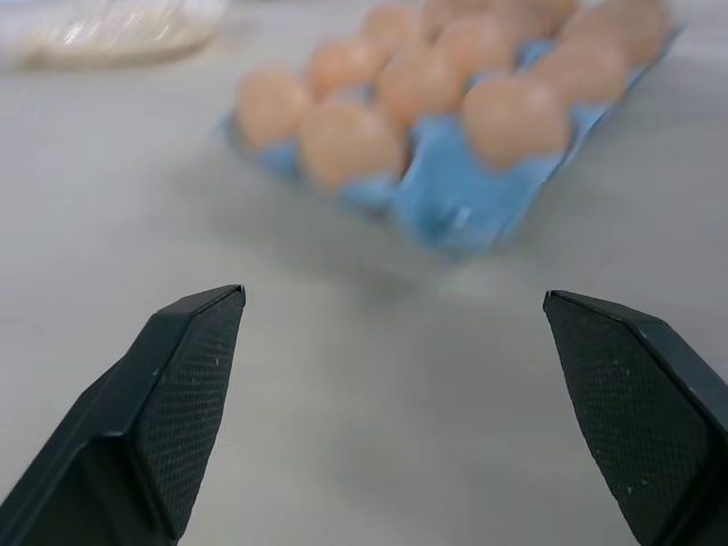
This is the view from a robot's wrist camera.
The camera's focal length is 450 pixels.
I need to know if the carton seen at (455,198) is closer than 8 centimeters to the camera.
nope
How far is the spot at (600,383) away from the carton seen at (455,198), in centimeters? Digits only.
10.0
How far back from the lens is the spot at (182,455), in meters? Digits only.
0.068
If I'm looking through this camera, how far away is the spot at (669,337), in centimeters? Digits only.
7.0
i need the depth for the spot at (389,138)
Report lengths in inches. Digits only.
6.7
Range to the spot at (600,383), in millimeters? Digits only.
79
